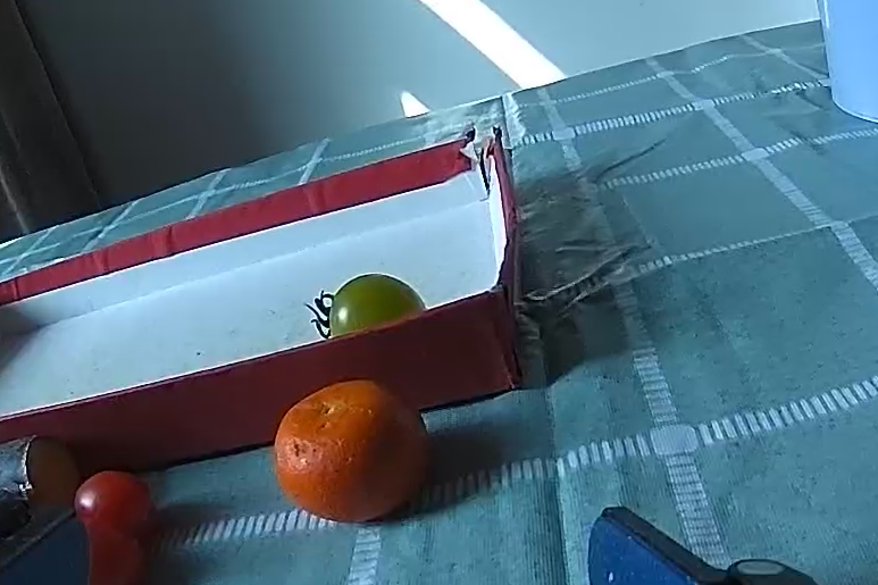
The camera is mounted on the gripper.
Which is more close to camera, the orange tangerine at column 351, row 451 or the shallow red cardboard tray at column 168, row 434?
the orange tangerine
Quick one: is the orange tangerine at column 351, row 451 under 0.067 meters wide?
yes
